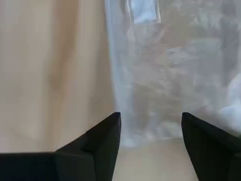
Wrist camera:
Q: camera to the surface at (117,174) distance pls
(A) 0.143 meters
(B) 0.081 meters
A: (A) 0.143 meters
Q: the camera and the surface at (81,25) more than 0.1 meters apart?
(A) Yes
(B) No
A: (A) Yes
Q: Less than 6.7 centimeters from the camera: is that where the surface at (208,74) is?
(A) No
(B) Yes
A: (A) No
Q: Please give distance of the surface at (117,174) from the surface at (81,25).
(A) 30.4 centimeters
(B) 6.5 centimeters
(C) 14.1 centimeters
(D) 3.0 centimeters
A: (C) 14.1 centimeters
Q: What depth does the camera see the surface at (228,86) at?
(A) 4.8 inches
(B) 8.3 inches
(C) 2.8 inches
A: (A) 4.8 inches
